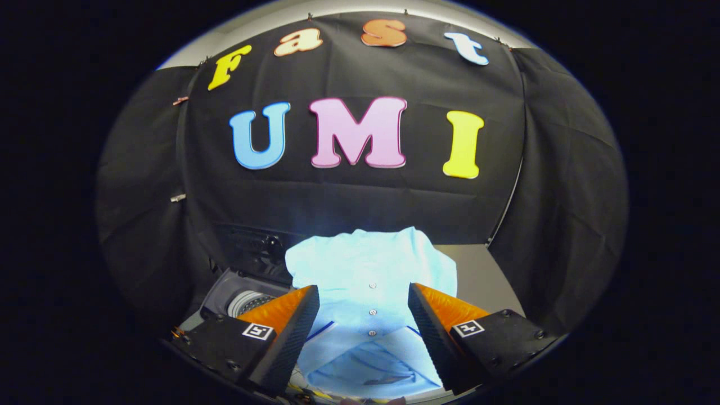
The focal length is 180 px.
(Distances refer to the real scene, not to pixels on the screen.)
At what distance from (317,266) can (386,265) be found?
12.0 cm

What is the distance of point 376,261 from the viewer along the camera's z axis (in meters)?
0.312

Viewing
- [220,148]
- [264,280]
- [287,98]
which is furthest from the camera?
[220,148]

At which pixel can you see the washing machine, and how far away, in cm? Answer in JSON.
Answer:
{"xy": [247, 293], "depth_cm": 46.0}

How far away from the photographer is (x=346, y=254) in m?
0.330

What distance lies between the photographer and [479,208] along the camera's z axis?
714 mm

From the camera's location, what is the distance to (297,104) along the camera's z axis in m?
0.568

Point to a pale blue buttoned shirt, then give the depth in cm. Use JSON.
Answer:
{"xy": [368, 281], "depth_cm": 27.0}

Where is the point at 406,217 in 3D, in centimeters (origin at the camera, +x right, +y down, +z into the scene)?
(17.3, 3.7, 75.8)

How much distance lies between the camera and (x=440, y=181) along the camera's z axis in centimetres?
67.8

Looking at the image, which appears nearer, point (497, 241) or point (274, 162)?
point (274, 162)

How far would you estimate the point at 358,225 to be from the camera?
2.585ft

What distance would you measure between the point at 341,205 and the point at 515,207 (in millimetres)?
793

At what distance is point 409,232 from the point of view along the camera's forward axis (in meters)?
0.376

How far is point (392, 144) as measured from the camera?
62.8 cm

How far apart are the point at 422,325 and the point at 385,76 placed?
0.771 meters

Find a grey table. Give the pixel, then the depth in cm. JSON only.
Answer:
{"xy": [478, 275], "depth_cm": 27.2}

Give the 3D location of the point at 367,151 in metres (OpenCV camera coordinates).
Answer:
(0.005, -0.249, 0.646)

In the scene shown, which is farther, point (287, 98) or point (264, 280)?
point (287, 98)

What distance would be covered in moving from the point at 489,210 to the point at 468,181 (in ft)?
0.674
